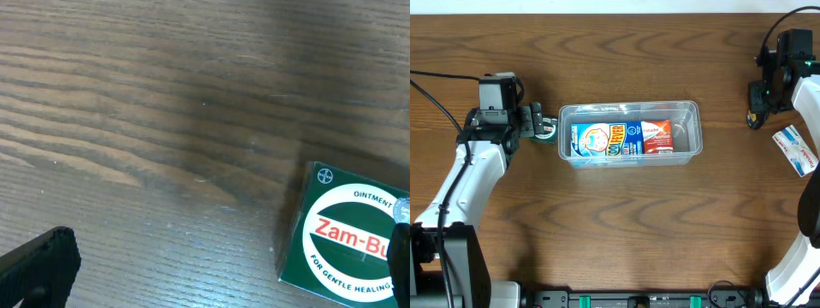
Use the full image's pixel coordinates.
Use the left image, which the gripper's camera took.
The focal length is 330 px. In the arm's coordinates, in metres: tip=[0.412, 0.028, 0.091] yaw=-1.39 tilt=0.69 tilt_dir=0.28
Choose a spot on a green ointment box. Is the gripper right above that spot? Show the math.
Green ointment box: at (353, 238)
Where the gripper would land: (236, 224)
Gap right in the picture ~ 0.059 m
Gap up in the picture ~ -0.006 m
Picture right, in the arm's axes = (cos(yaw), sin(yaw)) = (cos(-1.39), sin(-1.39)) = (0.180, -0.984)
Picture up, in the arm's axes = (-sin(yaw), cos(yaw)) = (0.984, 0.180)
Move = gap right * picture right + gap up * picture up = 0.059 * (0.180, -0.984) + (-0.006) * (0.984, 0.180) = (0.005, -0.059) m
Target = tip + move = (0.412, 0.028) + (0.005, -0.059) = (0.417, -0.031) m
Length of the move = sqrt(0.005**2 + (-0.059)**2) = 0.059 m
Lined up (within 0.02 m)? 0.059 >= 0.02, so no
